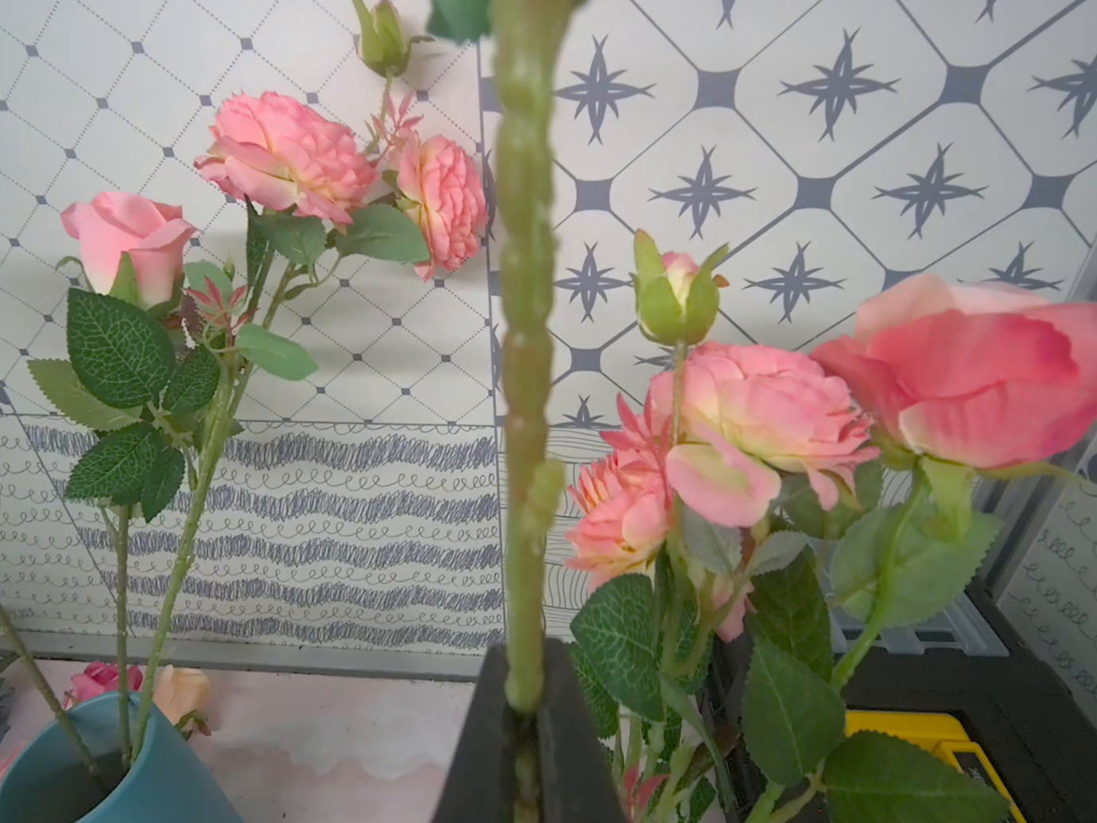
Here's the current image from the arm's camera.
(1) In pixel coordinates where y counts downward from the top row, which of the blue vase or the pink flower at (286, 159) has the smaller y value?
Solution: the pink flower
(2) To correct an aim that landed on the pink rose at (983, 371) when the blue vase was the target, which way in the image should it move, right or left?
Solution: left
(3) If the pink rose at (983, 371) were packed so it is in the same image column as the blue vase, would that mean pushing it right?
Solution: no
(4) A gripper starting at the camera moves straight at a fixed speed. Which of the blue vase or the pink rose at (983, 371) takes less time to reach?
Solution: the pink rose
